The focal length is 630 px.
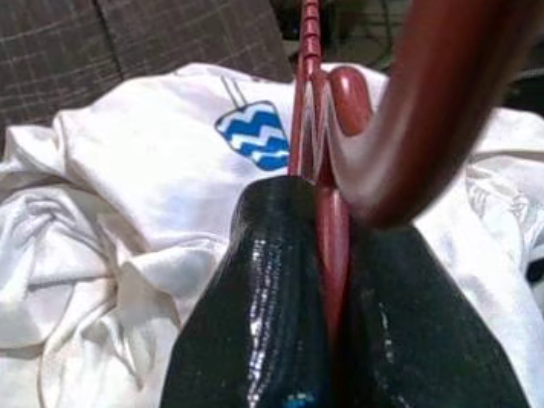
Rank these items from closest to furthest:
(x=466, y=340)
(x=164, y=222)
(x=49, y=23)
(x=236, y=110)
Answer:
(x=466, y=340) < (x=164, y=222) < (x=236, y=110) < (x=49, y=23)

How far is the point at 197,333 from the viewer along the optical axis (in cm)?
6.6

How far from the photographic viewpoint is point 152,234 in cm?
27.5

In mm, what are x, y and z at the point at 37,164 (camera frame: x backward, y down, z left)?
(-322, -21, 122)

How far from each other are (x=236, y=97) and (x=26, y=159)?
124mm

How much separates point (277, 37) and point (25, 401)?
494mm

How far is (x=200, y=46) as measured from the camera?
25.45 inches

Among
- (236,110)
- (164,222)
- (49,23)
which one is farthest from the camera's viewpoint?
(49,23)

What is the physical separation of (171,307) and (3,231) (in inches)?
4.02

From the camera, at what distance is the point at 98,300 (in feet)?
0.964

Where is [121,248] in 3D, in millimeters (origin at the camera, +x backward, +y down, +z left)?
(-284, 20, 68)

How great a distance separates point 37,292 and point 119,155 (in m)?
0.077

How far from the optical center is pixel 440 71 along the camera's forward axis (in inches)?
1.86

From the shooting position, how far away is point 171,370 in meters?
0.066

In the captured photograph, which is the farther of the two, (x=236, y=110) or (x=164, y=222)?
(x=236, y=110)

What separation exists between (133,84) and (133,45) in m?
0.262

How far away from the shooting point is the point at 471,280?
0.281m

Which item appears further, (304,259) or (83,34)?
(83,34)

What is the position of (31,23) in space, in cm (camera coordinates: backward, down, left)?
(-57.7, -17.1, 22.9)

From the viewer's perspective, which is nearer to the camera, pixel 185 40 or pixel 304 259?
pixel 304 259

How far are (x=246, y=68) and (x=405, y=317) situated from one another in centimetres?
62.3

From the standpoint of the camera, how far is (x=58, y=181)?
1.059 ft

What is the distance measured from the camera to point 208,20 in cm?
64.8
